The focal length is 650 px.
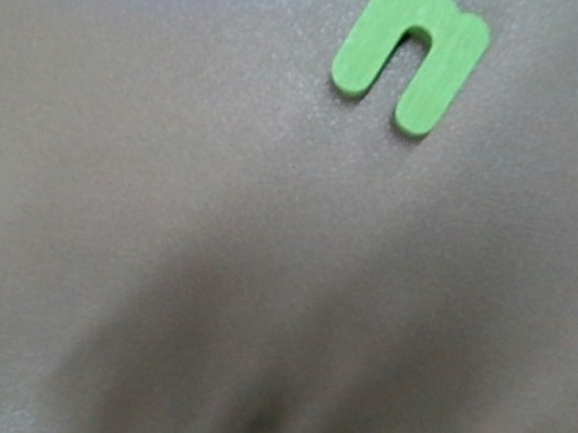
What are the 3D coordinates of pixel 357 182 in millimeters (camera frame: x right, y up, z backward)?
(14, 7, -133)

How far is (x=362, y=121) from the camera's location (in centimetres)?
13.2

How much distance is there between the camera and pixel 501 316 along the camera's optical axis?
0.132 m

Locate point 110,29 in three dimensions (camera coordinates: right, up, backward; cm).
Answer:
(-3.6, 3.7, -13.4)

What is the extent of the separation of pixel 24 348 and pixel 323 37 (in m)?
0.091

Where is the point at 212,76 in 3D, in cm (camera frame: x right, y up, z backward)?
(-1.5, 2.8, -13.3)

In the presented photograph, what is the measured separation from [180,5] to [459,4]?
55 mm

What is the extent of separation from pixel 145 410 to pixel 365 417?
4.8 centimetres

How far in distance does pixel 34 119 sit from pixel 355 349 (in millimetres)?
82

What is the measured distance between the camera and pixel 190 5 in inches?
5.23

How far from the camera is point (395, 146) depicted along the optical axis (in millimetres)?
132

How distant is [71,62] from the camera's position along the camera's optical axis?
0.135 m

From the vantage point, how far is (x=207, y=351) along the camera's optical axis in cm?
13.7

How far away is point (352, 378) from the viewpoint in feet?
0.444

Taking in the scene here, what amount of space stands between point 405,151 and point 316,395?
0.054 m

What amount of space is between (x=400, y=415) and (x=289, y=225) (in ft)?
0.153

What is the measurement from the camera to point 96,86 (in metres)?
0.135

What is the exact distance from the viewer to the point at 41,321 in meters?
0.139
